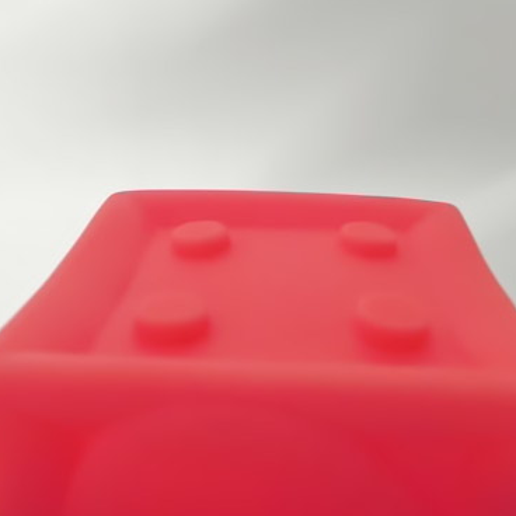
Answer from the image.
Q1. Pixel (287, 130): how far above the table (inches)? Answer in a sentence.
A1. It's 0.0 inches up.

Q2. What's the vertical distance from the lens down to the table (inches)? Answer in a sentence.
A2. It's 8.4 inches up.

